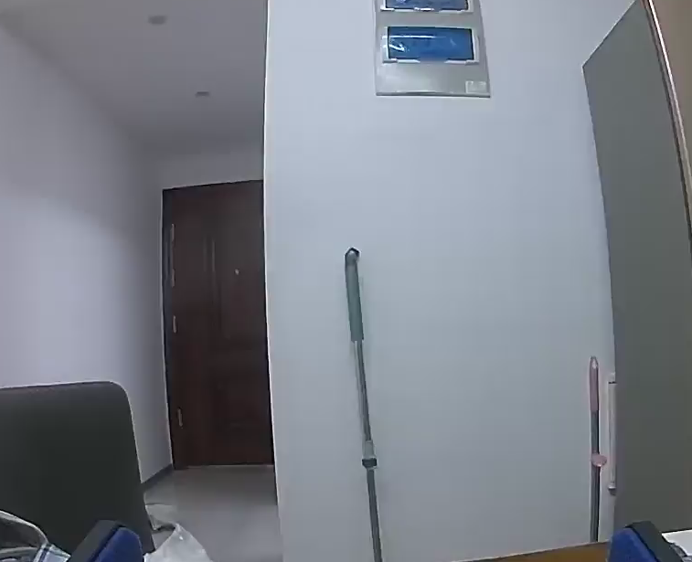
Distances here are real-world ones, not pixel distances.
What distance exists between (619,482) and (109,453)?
131.0 centimetres

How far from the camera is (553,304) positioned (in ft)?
4.793

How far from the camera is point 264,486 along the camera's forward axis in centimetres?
353.0

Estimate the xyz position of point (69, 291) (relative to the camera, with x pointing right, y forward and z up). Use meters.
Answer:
(-1.466, 2.727, -0.018)

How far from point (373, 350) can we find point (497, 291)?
369mm

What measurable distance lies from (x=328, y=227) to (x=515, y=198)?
1.697 feet

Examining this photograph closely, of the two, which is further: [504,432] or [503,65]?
[503,65]

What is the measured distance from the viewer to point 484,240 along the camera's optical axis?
1488 mm

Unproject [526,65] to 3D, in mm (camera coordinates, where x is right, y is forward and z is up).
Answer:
(524, 1543, 663)

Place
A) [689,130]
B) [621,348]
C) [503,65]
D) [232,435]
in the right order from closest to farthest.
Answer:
[689,130]
[621,348]
[503,65]
[232,435]

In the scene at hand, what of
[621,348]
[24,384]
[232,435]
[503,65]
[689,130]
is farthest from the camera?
[232,435]

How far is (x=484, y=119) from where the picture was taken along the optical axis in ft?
5.012

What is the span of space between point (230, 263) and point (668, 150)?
3.478 m

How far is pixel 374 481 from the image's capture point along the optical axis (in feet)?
4.631

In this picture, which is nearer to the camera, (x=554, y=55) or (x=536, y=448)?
(x=536, y=448)

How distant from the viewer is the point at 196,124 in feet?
12.429

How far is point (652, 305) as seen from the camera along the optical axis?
47.13 inches

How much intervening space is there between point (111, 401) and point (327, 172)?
83.8 centimetres

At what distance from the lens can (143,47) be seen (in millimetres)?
2577

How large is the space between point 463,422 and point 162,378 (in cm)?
311.3

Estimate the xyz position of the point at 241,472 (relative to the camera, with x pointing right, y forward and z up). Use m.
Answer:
(-0.776, 3.890, -1.383)

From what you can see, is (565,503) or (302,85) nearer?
(565,503)

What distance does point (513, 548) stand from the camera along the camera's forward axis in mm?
1377
